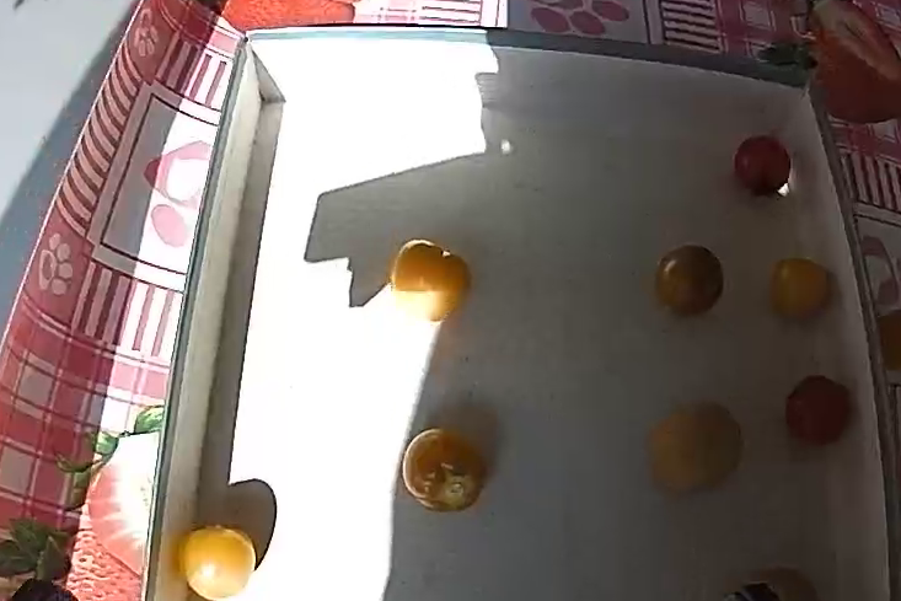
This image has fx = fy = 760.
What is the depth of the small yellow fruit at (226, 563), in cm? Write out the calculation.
True size ~ 2.1 cm
Edge pixels: (180, 563), (255, 563)
Apparent size = 255 - 180 = 75 px
Depth = focal length * true size / apparent size = 760 * 2.1 / 75 = 21.3 cm
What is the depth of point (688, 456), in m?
0.201
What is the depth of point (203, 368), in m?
0.226
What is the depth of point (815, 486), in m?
0.215
